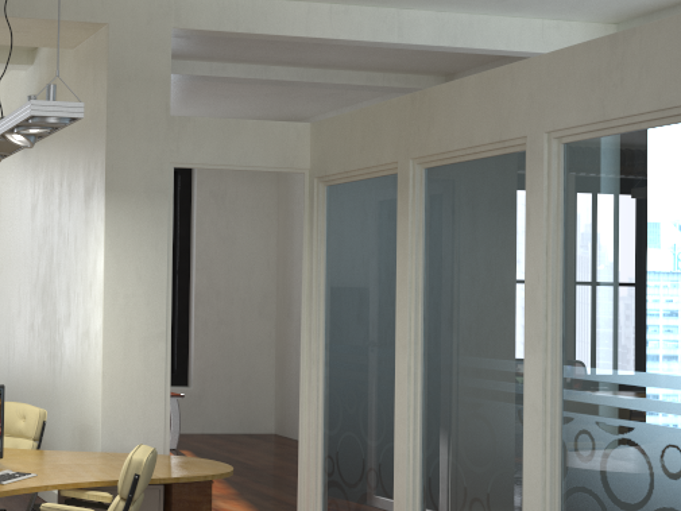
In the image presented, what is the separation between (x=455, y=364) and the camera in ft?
28.3

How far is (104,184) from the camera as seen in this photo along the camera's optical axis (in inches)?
378

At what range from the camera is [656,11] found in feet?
37.3

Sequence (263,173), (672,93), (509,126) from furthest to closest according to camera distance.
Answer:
(263,173) → (509,126) → (672,93)

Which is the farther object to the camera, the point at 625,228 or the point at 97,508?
the point at 97,508

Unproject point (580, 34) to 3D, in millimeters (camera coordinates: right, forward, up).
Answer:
(2007, 11637, 1949)

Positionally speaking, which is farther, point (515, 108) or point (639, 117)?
point (515, 108)

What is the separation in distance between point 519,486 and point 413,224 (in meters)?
2.02

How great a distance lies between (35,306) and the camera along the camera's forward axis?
456 inches

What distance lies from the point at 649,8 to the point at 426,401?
432 centimetres

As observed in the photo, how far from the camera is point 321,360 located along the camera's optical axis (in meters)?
10.2

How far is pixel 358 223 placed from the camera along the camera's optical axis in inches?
387

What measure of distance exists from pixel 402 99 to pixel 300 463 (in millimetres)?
3172

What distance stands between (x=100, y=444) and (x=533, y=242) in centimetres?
377

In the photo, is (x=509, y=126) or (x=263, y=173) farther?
(x=263, y=173)

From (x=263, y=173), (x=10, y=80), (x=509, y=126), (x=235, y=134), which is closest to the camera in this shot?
(x=509, y=126)

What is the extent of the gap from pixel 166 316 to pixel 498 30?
3.91 meters

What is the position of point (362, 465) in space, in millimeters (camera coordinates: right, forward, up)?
(145, 9653, -1617)

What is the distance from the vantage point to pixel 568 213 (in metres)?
7.65

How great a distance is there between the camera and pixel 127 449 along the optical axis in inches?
378

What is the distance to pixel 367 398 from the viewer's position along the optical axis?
9616 millimetres

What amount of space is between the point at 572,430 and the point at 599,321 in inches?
26.3

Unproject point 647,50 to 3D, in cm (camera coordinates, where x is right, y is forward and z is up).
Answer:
(153, 701, 107)
